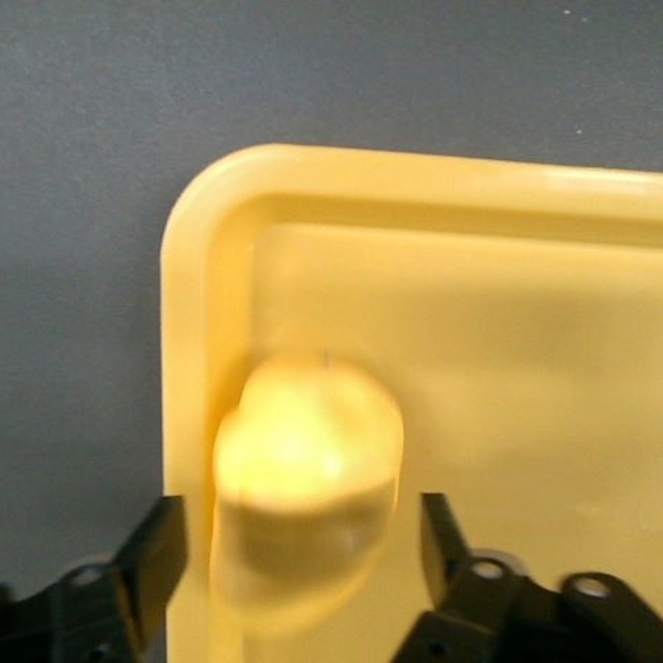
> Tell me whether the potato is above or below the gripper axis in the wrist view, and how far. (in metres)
0.021m up
